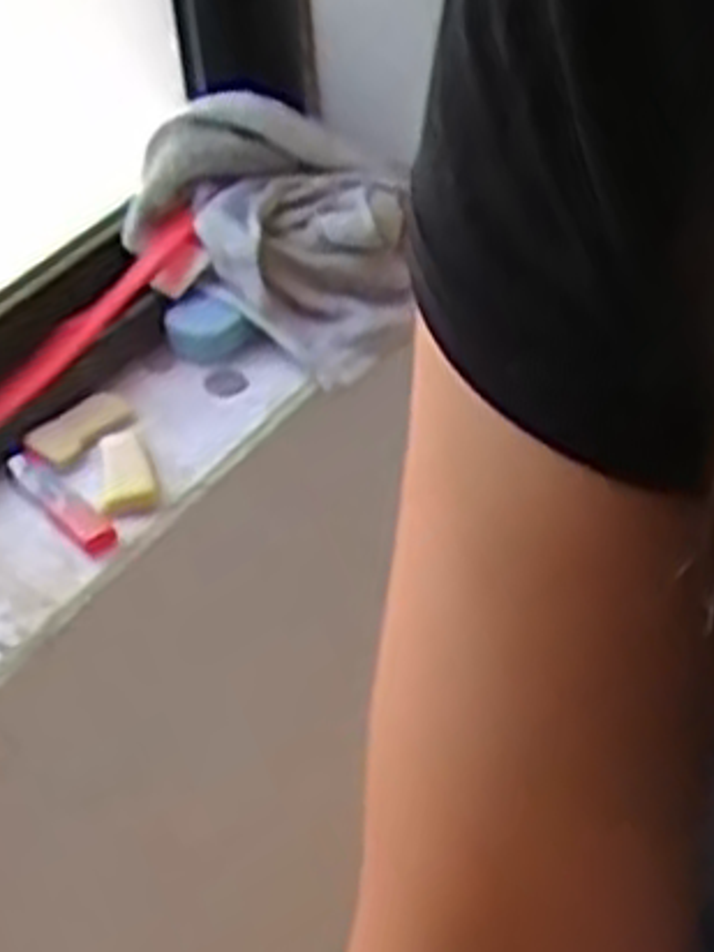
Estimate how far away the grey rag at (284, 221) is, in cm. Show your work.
Endpoints: (147, 145), (413, 312)
True size ~ 19.7 cm
Size in pixels = sqrt((413 - 147)**2 + (312 - 145)**2) = 314 px
Focal length ~ 1560 px
Depth = focal length * true size / size in pixels = 1560 * 19.7 / 314 = 97.9 cm
